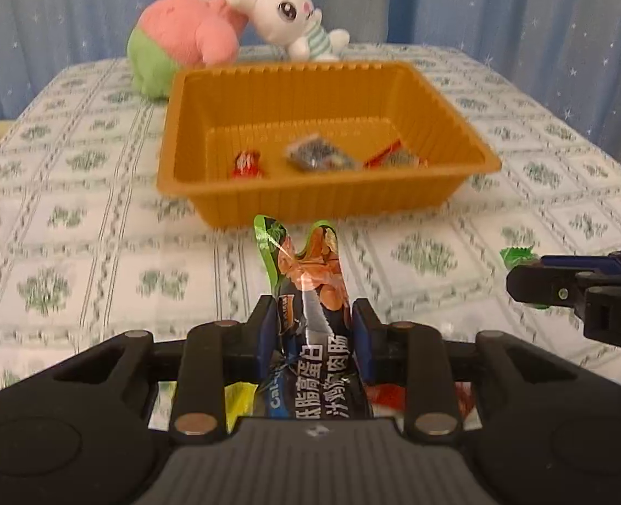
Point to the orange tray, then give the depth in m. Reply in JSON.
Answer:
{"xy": [328, 200], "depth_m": 0.317}

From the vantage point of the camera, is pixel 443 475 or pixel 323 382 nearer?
pixel 443 475

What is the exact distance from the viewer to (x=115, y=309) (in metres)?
0.268

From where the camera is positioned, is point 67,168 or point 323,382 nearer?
point 323,382

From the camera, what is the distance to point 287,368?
13.2cm

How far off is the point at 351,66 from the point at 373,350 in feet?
1.307

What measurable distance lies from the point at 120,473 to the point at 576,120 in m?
1.119

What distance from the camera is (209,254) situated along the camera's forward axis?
0.312 m

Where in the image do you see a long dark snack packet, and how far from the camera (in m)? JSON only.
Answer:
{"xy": [309, 299], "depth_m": 0.146}

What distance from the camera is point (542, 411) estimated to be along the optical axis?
6.0cm

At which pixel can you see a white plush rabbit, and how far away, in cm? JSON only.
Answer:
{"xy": [292, 18], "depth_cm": 47.8}

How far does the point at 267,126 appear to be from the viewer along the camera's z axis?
0.443 metres

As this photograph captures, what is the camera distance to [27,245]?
301mm

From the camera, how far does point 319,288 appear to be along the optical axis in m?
0.150

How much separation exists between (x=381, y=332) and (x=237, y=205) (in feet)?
0.708

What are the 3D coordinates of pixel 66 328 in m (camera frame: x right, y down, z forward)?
(-0.172, 0.058, 0.252)

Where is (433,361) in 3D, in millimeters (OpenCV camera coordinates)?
(27, 24, 85)

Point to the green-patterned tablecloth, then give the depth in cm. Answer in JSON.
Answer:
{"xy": [70, 244], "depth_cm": 30.7}

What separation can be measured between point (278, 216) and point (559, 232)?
0.268 metres

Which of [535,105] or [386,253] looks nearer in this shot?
[386,253]

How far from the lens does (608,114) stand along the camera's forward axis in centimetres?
90.2

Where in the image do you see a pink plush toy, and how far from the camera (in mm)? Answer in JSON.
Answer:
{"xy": [188, 29], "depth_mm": 426}
